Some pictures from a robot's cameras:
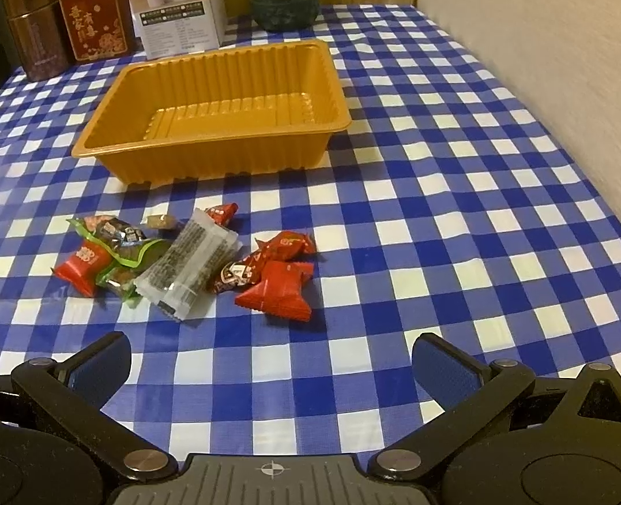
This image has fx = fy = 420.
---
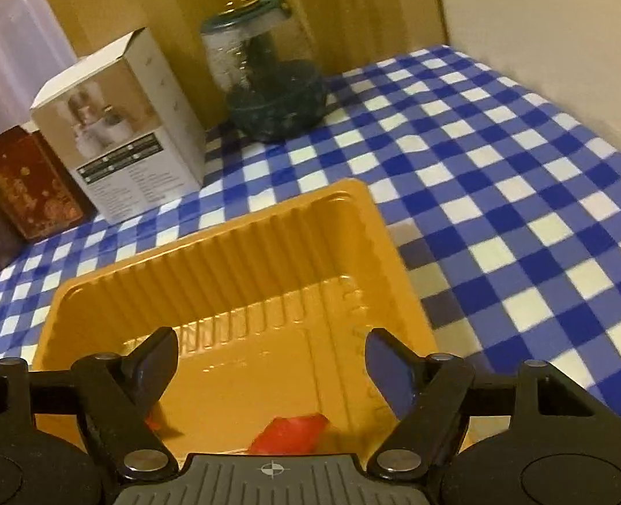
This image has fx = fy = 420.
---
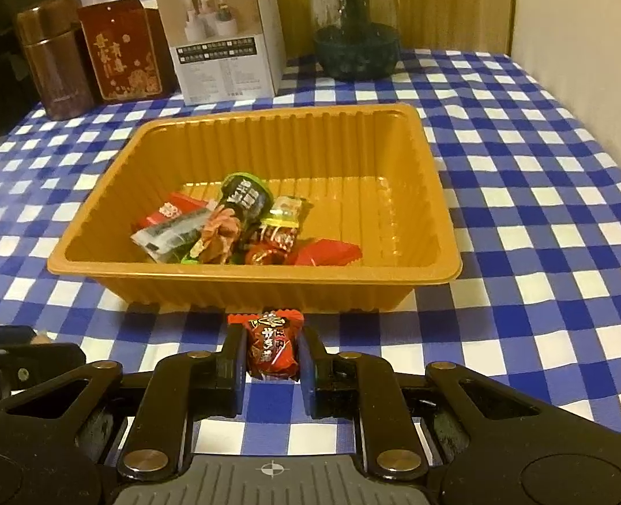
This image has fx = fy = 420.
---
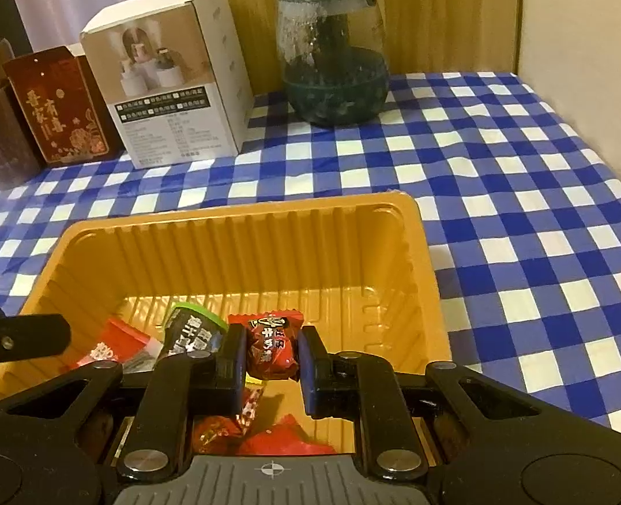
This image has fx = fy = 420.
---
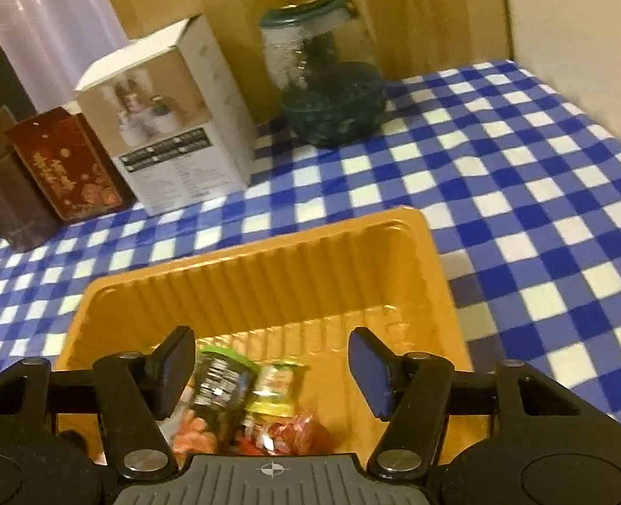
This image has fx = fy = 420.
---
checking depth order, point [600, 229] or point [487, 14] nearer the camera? Point [600, 229].
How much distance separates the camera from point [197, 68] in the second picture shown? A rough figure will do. 0.52 m.
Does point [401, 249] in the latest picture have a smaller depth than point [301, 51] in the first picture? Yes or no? Yes.
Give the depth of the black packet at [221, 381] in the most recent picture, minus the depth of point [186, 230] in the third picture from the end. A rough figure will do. -0.05 m.
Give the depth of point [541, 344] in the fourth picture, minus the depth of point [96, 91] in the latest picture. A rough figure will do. -0.12 m.
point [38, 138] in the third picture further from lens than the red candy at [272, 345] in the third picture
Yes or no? Yes.
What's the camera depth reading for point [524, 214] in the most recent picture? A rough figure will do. 0.33 m.
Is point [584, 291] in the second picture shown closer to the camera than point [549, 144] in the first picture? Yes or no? Yes.
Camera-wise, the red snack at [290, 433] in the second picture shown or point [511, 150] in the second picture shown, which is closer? The red snack at [290, 433] in the second picture shown.
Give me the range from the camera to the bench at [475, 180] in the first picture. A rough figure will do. 0.41 m.
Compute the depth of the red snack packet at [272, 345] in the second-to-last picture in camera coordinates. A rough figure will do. 0.14 m.
